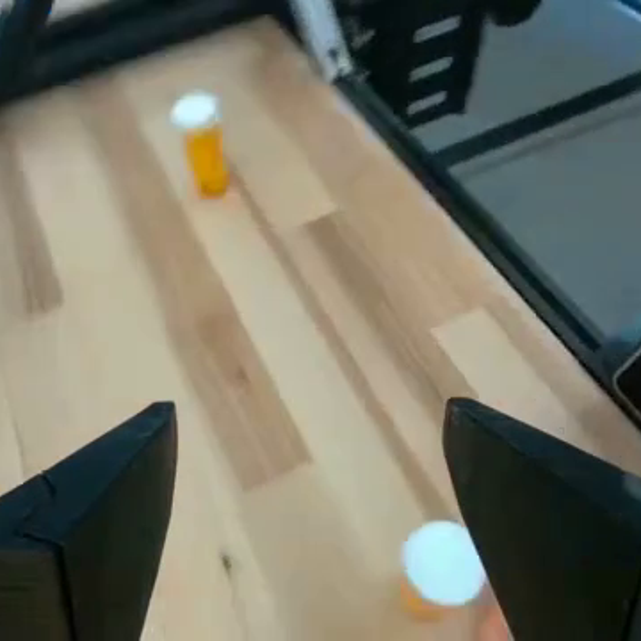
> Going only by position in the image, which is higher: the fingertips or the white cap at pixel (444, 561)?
In the image, the fingertips appear higher than the white cap at pixel (444, 561).
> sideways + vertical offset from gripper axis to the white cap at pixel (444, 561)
The alignment correction needed for the white cap at pixel (444, 561) in the tool frame is 5.2 centimetres to the right and 8.3 centimetres down.
